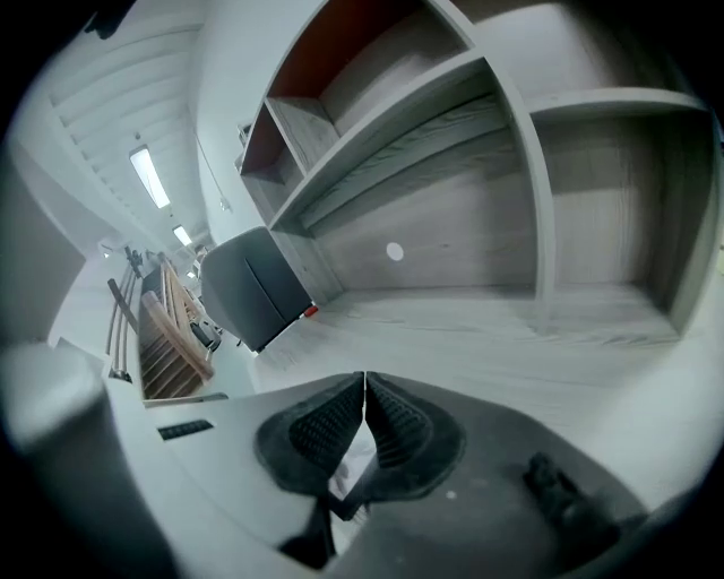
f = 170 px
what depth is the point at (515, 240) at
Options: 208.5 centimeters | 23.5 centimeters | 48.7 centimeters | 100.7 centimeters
23.5 centimeters
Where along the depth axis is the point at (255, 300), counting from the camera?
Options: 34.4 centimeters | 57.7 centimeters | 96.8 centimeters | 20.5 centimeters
57.7 centimeters
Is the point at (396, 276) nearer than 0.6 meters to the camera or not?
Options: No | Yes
Yes
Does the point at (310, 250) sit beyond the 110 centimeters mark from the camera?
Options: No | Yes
No
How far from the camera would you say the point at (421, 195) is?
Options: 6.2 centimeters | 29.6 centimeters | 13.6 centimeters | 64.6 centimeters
29.6 centimeters
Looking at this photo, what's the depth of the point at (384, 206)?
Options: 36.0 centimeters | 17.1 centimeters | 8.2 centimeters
36.0 centimeters
